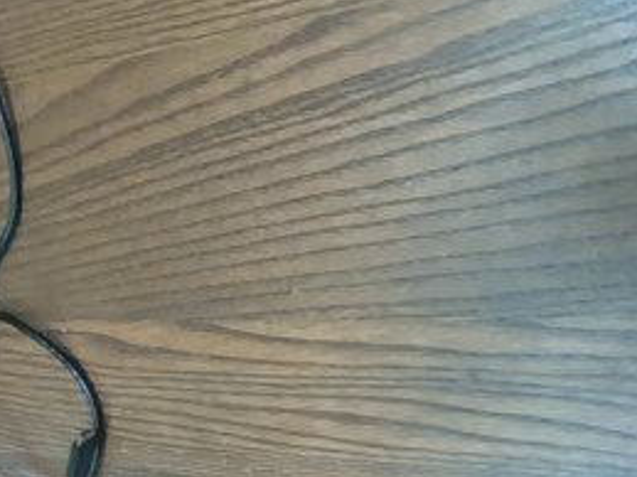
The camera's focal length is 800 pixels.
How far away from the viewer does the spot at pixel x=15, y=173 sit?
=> 38.9 cm or so.
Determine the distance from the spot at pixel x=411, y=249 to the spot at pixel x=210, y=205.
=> ~9.2 cm
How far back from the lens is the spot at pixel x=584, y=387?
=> About 28.2 cm.
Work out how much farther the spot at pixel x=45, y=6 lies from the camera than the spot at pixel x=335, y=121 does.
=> Around 5.7 cm, I think.
